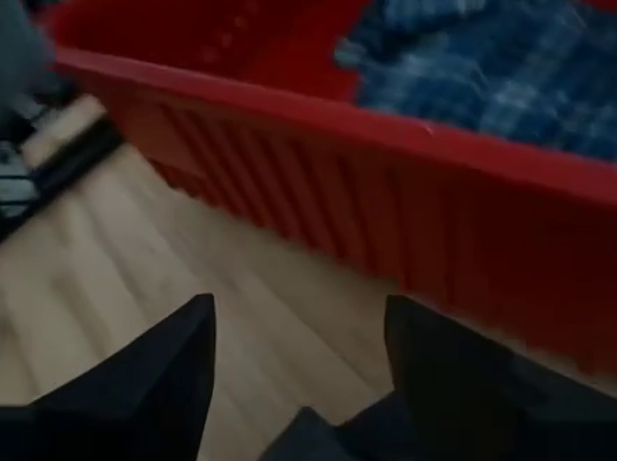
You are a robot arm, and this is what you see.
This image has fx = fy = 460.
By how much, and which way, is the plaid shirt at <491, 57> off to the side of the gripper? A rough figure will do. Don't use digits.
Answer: one hundred ninety-one millimetres to the right
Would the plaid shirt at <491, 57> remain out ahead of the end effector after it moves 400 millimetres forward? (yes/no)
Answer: no
